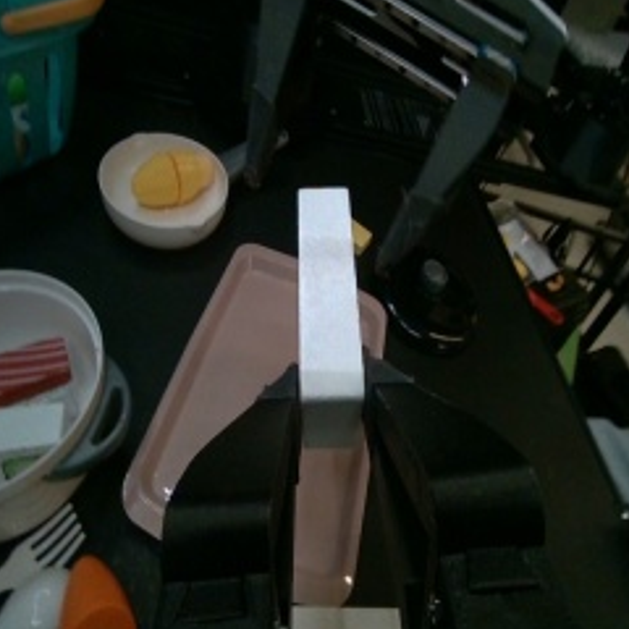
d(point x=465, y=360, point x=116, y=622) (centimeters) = 33.2
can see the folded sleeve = no
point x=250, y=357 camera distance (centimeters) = 34.3
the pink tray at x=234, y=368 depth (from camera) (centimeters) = 33.4
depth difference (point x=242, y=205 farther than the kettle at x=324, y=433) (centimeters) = kettle not visible
